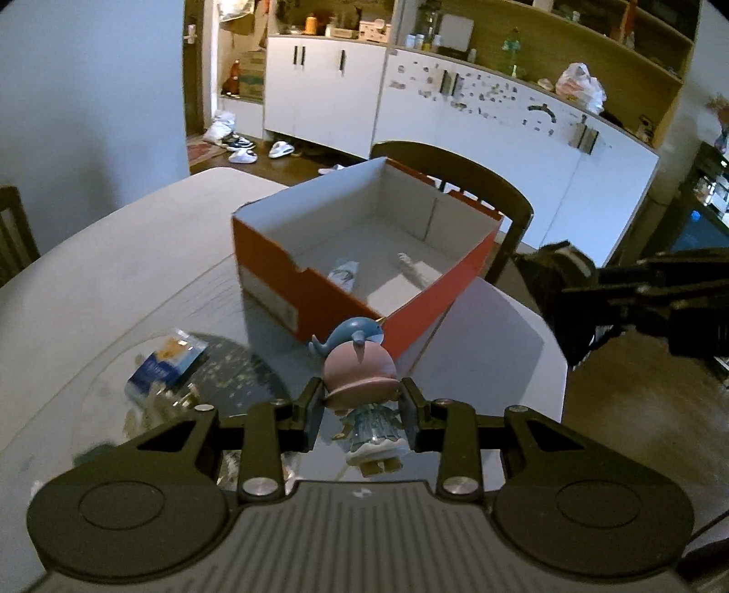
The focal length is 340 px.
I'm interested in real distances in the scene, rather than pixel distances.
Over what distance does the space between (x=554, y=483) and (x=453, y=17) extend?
92.66 inches

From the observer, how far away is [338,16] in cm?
182.3

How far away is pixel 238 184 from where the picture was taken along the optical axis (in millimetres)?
606

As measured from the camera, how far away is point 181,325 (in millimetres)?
364

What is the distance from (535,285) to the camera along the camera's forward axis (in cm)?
15.4

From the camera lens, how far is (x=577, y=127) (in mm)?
1333

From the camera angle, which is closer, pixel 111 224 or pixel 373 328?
pixel 373 328

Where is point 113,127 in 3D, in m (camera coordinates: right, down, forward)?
(-0.867, -0.619, 0.840)

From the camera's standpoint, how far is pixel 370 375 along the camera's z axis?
0.14 meters

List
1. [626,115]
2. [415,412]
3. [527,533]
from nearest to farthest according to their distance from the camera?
[527,533] → [415,412] → [626,115]

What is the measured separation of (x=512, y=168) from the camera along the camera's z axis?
1.68 m

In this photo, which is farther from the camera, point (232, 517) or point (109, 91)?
point (109, 91)

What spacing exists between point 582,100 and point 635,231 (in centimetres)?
82.8

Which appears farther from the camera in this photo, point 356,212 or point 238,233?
point 356,212

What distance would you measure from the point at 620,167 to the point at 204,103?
3.24 metres

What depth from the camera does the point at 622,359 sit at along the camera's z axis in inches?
57.73

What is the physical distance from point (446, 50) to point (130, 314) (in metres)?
2.14

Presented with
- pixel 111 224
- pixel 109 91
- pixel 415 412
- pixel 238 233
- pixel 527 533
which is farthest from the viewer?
pixel 109 91

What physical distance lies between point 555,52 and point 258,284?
6.903 ft

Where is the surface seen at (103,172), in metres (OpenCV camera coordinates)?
(-0.924, -0.474, 0.900)

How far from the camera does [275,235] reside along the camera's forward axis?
411mm

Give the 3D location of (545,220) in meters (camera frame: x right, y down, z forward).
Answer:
(1.076, -0.491, 1.747)

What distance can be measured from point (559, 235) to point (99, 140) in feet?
7.50
